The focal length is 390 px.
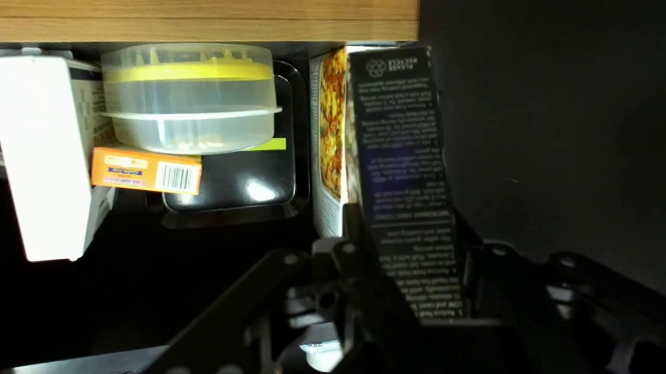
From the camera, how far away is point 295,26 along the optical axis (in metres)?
0.360

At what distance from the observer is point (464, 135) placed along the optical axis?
0.318 metres

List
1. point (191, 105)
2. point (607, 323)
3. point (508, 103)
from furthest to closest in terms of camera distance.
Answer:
point (191, 105)
point (508, 103)
point (607, 323)

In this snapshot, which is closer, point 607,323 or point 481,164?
point 607,323

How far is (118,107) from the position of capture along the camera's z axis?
39.4cm

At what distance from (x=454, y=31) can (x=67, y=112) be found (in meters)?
0.355

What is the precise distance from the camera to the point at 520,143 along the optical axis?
10.26 inches

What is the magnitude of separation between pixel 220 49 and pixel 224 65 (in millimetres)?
15

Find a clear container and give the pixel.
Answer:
(189,98)

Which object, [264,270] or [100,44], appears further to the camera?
[100,44]

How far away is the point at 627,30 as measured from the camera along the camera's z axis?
0.616ft

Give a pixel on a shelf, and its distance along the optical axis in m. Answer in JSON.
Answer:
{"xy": [205, 22], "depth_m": 0.343}

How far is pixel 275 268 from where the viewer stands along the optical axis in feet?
0.368

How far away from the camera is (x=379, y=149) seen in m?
0.143

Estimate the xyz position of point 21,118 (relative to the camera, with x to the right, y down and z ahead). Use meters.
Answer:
(-0.281, -0.062, 0.349)

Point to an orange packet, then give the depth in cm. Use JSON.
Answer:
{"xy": [147, 171], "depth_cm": 40.0}

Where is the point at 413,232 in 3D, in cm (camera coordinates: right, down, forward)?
(2.8, 1.6, 13.5)

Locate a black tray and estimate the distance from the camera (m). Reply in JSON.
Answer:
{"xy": [258, 176], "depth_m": 0.644}

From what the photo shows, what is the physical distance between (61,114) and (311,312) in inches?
14.14

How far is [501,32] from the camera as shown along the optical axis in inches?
10.54

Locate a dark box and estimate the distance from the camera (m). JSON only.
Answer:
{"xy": [400, 150], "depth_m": 0.143}

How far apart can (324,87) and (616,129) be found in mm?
346
